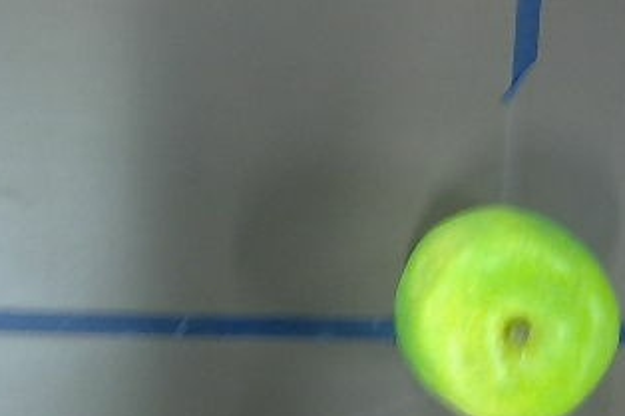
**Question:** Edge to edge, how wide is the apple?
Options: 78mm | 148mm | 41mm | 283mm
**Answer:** 78mm

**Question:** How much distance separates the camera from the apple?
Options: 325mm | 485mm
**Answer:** 325mm

